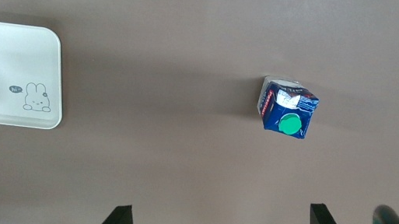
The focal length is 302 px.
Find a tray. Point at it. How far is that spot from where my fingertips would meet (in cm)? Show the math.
Where the fingertips would meet: at (221, 209), depth ≈ 16.4 cm
Tray: at (25, 76), depth ≈ 63.1 cm
Ahead = object depth - fingertip depth = 63.1 - 16.4 = 46.7 cm
Right of the fingertips ≈ -44.7 cm
Down from the fingertips ≈ -11.1 cm
Total distance = √(ahead² + right² + down²) = √(46.7² + (-44.7)² + (-11.1)²) = 65.6 cm
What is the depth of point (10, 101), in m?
0.645
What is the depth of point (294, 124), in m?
0.452
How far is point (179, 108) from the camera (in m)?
0.654
